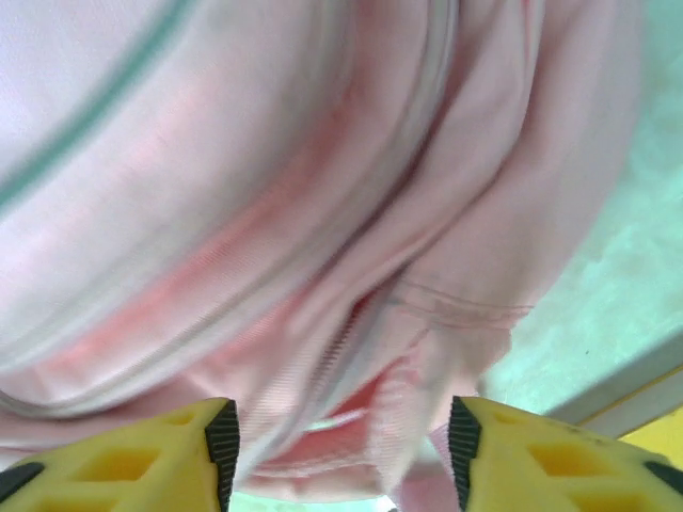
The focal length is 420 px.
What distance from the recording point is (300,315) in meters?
0.138

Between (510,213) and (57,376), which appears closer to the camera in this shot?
(510,213)

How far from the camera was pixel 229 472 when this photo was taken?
9.1cm

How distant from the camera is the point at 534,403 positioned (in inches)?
6.13

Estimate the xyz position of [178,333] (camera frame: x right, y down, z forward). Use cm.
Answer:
(-5.5, 2.5, 14.2)

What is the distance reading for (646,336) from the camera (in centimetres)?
13.8

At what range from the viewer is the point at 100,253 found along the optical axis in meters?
0.137

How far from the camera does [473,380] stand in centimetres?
14.3

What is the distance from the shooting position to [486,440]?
0.073 meters

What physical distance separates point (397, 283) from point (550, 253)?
0.049 m

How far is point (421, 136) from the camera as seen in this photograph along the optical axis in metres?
0.124

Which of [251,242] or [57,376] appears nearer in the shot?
[251,242]

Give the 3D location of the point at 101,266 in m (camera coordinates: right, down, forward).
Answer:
(-0.080, 0.002, 0.139)

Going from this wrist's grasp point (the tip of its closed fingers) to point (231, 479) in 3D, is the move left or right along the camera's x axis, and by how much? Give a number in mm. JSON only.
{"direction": "left", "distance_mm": 25}

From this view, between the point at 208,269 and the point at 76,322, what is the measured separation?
2.14 inches

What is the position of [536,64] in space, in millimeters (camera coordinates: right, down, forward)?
(56, -56, 119)

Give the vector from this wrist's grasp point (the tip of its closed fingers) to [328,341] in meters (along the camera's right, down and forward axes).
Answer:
(-0.005, -0.009, 0.043)

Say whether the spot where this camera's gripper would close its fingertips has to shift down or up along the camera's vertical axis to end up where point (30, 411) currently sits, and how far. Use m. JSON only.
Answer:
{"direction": "down", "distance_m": 0.023}

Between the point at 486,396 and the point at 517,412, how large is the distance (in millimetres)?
88

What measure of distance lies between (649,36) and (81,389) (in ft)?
0.723

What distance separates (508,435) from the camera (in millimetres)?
71

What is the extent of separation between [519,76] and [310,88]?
59 mm

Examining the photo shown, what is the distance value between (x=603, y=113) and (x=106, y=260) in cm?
16.0

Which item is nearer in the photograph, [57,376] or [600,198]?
[600,198]

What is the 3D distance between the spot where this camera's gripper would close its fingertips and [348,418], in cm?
6.2
